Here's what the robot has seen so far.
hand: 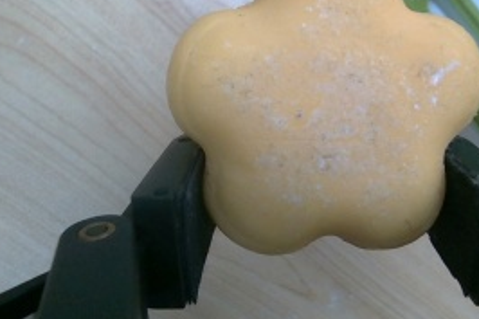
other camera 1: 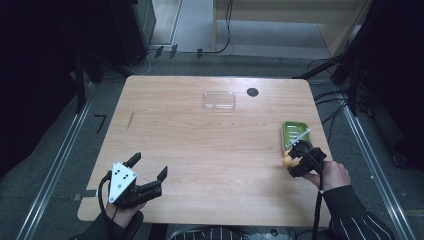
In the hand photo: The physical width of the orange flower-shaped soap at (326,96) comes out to 62 mm.
